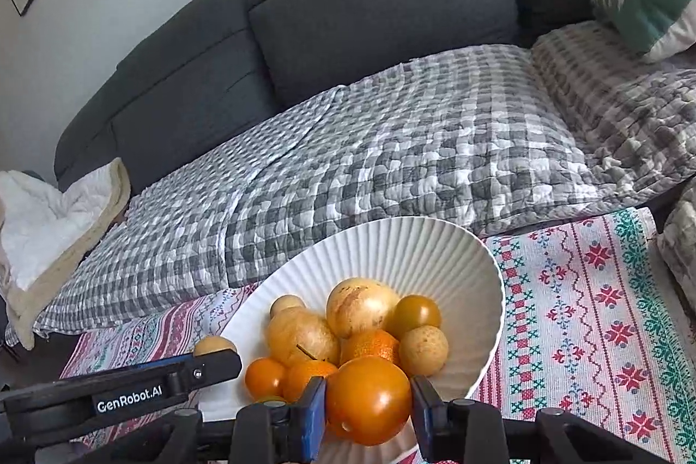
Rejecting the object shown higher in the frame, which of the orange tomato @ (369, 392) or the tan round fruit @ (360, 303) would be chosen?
the orange tomato
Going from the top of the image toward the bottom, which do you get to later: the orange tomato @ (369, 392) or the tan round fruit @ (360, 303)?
the orange tomato
